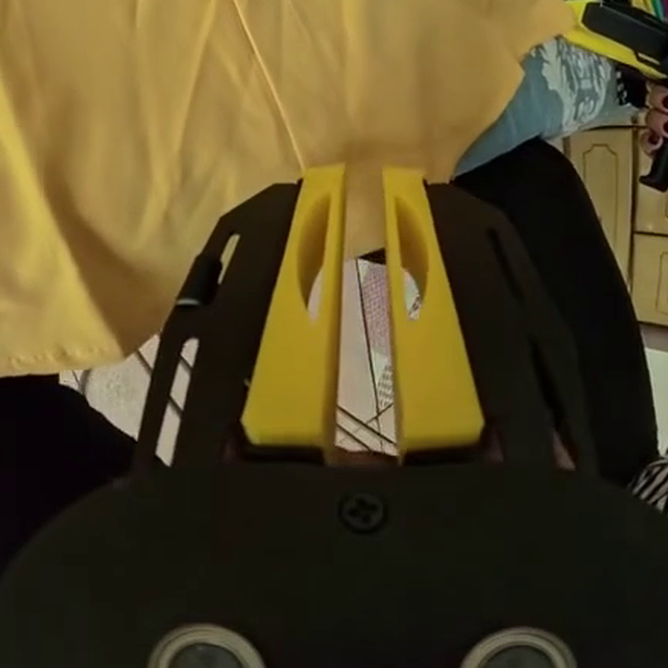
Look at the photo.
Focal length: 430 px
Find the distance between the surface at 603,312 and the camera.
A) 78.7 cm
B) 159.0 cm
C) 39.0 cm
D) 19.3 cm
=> C
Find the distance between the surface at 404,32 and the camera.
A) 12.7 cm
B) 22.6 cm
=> B
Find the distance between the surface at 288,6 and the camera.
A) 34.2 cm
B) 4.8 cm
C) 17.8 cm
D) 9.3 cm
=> C
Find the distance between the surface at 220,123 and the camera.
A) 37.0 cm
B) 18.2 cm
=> B
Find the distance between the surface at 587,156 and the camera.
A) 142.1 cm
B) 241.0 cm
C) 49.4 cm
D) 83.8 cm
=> A
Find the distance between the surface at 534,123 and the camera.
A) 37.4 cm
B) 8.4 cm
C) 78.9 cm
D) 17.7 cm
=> A
